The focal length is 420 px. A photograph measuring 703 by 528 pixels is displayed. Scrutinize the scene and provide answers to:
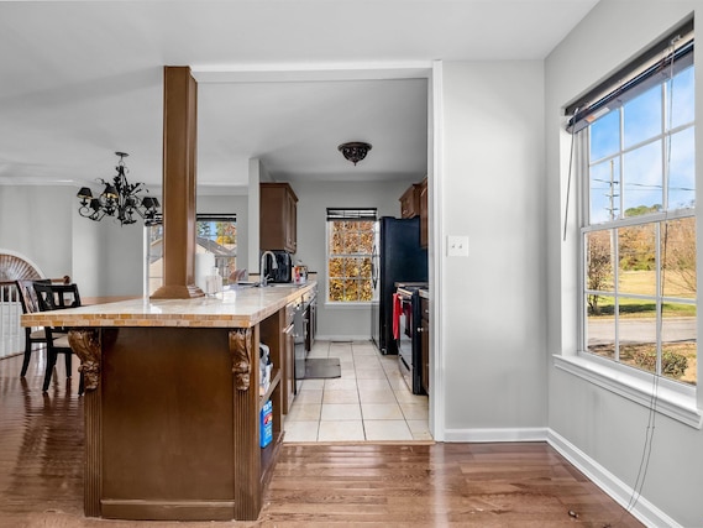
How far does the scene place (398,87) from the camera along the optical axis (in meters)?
3.22

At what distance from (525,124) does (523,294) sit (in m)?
1.07

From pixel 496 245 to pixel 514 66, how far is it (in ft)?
3.73

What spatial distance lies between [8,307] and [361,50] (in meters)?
5.14

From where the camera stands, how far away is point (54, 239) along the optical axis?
21.2 ft

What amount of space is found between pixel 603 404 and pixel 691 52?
1.58 metres

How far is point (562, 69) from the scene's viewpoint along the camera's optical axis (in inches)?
96.9

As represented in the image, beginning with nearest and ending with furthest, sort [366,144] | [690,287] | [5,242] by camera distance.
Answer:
[690,287] < [366,144] < [5,242]

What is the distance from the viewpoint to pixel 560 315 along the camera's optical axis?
249 centimetres

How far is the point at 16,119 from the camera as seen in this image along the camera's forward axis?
3799 mm

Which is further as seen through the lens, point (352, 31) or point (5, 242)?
point (5, 242)

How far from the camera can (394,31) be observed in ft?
7.68

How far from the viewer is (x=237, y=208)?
699cm

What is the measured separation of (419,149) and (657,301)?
11.2 ft

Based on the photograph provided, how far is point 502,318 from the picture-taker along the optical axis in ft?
8.67

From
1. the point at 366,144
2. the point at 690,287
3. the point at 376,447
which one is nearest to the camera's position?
the point at 690,287

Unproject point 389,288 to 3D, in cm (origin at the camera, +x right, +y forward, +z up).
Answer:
(48, 533, -31)

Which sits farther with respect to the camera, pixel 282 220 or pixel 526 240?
pixel 282 220

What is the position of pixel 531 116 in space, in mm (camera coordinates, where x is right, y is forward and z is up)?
(1131, 2659, 923)

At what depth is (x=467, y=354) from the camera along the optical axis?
265cm

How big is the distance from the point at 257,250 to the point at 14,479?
3.20m

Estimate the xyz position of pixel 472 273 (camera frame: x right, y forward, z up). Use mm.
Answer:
(756, 2642, -61)

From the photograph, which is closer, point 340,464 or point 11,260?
point 340,464
